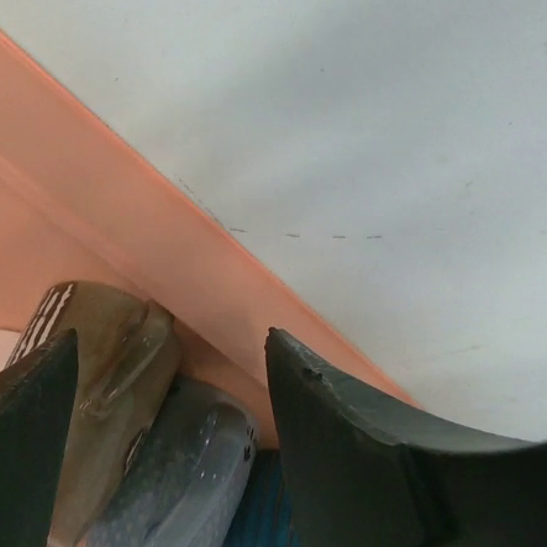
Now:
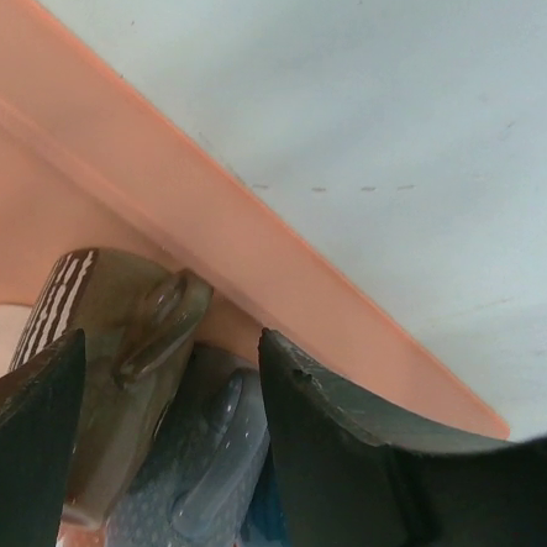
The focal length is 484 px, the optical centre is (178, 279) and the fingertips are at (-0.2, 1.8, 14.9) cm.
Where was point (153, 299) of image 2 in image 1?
[124, 328]
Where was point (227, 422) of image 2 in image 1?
[202, 455]
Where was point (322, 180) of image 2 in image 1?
[297, 227]
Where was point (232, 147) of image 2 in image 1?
[212, 193]
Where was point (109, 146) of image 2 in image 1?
[88, 192]
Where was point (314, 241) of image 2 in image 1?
[289, 281]
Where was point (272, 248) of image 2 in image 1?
[245, 287]
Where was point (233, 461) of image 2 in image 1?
[207, 493]
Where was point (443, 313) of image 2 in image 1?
[415, 355]
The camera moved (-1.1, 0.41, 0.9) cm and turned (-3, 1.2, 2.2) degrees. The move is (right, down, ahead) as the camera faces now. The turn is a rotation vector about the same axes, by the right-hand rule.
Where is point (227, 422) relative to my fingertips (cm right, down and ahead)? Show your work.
Same point in image 1: (202, 455)
Lens distortion: small
With the camera's turn undone = (202, 455) rotated by (3, -1.2, -2.2) degrees = (198, 426)
Shift in x = 198 - 227 = -29 px
Pixels from centre = 198 - 178 = 20 px
Depth = (focal length × move right - pixels from centre × move ahead) / shift = (484 × (-1.1) - 20 × 0.9) / (-29) = (-532.4 - 18) / (-29) = -550.4 / (-29) = 19.0 cm
Right of the camera = (x - centre x) × depth / focal length = (227 - 178) × 19.0 / 484 = 1.9 cm
Down from the camera = (y - centre y) × depth / focal length = (422 - 279) × 19.0 / 484 = 5.6 cm
Offset = (right, down, depth) - fingertips = (1.9, 5.6, 19.0) - (-0.2, 1.8, 14.9) = (2.1, 3.8, 4.1) cm
Between the fingers? no
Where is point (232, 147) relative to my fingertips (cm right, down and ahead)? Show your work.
Same point in image 1: (212, 193)
Lens distortion: small
With the camera's turn undone = (212, 193) rotated by (3, -1.2, -2.2) degrees = (198, 166)
Shift in x = 198 - 232 = -34 px
Pixels from centre = 198 - 178 = 20 px
Depth = (focal length × move right - pixels from centre × move ahead) / shift = (484 × (-1.1) - 20 × 0.9) / (-34) = (-532.4 - 18) / (-34) = -550.4 / (-34) = 16.2 cm
Right of the camera = (x - centre x) × depth / focal length = (232 - 178) × 16.2 / 484 = 1.8 cm
Down from the camera = (y - centre y) × depth / focal length = (147 - 279) × 16.2 / 484 = -4.4 cm
Offset = (right, down, depth) - fingertips = (1.8, -4.4, 16.2) - (-0.2, 1.8, 14.9) = (2.0, -6.2, 1.3) cm
Between the fingers? no
